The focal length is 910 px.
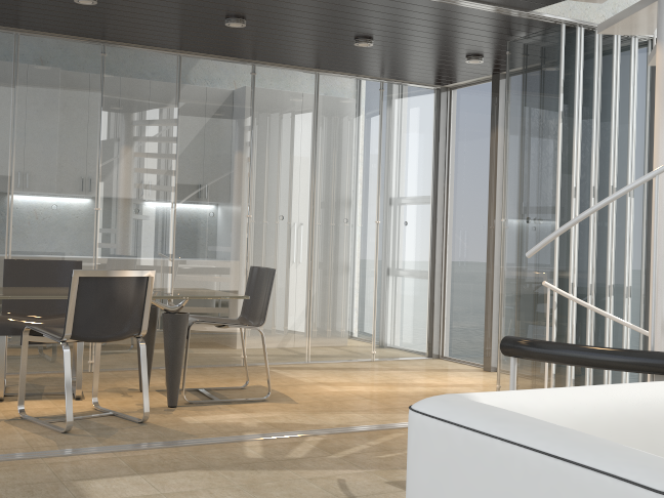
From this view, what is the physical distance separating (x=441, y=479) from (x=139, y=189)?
223 inches

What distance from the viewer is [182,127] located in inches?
305

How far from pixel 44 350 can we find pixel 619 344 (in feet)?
14.4

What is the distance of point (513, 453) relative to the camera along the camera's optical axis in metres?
2.08

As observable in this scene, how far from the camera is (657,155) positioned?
490 centimetres

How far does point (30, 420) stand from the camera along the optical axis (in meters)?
5.42

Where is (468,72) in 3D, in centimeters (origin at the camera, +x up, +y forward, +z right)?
(160, 816, 124)

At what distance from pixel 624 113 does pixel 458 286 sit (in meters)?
2.81

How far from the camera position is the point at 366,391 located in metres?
6.89

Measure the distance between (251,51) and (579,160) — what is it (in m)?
2.92

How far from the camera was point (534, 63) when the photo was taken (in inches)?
254

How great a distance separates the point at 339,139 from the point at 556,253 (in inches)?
114

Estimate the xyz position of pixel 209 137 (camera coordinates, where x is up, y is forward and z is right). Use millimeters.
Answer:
(964, 7850, -1061)

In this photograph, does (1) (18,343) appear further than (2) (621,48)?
Yes

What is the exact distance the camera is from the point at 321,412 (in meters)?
6.01

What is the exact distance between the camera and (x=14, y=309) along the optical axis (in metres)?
6.53

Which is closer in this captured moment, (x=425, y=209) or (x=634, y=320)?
(x=634, y=320)

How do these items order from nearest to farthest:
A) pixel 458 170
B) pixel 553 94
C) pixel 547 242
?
pixel 547 242, pixel 553 94, pixel 458 170

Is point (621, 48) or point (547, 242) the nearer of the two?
point (547, 242)

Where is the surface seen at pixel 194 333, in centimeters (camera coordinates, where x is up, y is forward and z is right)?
(-73, 784, -118)

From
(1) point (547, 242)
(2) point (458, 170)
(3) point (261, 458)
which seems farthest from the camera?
(2) point (458, 170)

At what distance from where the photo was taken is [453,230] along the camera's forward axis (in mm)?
8935

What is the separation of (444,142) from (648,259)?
114 inches
